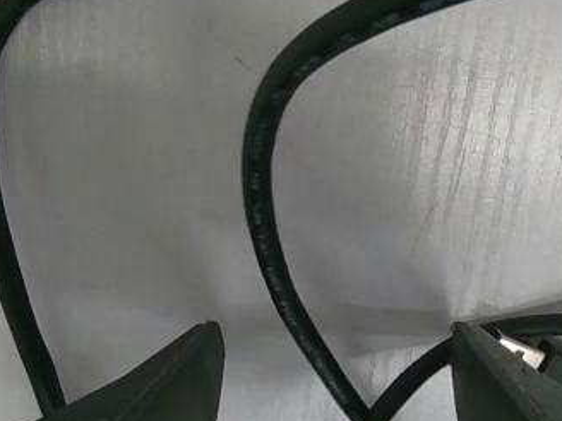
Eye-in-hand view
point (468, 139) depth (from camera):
142mm.
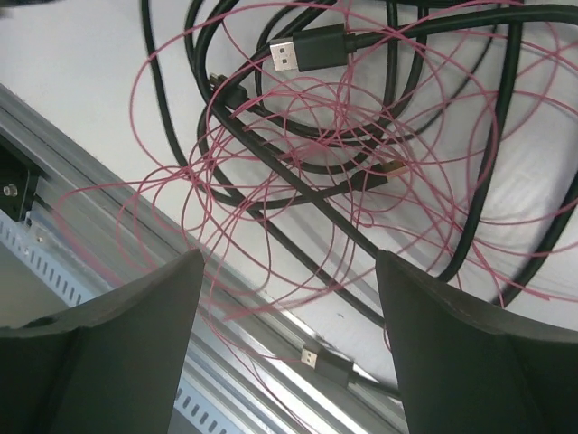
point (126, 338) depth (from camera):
84mm.
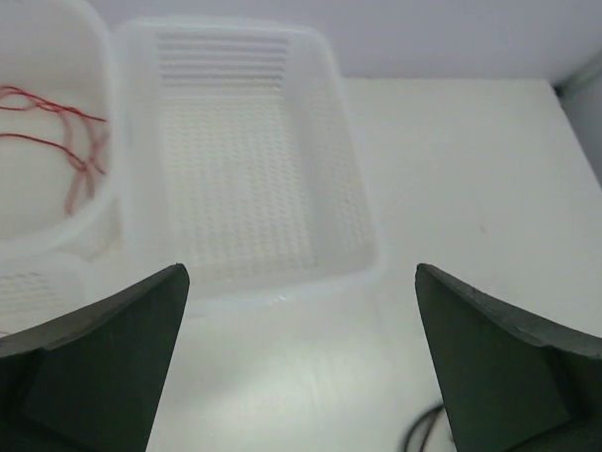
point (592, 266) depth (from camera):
635mm.
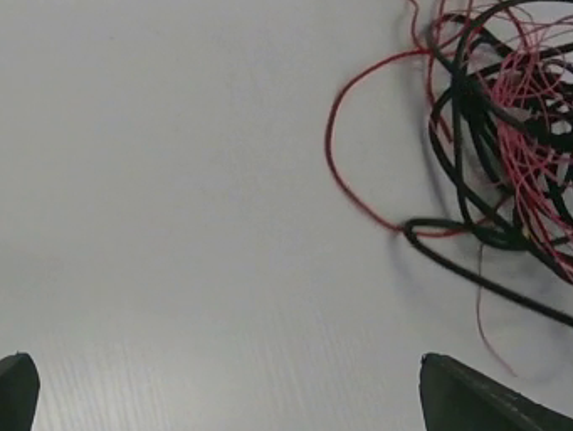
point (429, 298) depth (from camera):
451mm.
